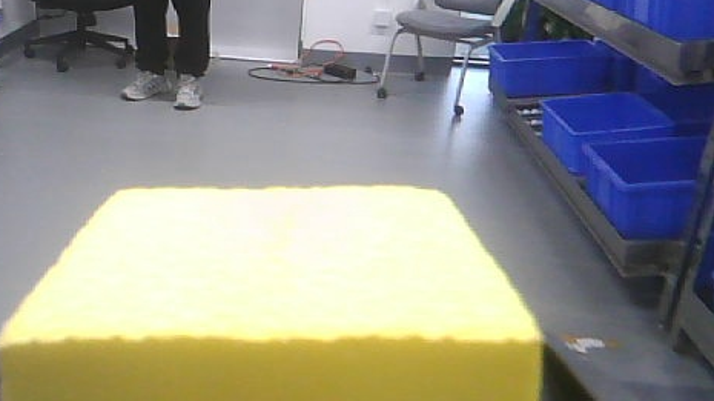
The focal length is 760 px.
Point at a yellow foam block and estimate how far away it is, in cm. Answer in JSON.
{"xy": [275, 329], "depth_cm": 7.2}
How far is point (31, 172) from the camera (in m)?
2.723
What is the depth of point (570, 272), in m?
2.280
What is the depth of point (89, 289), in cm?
8.1
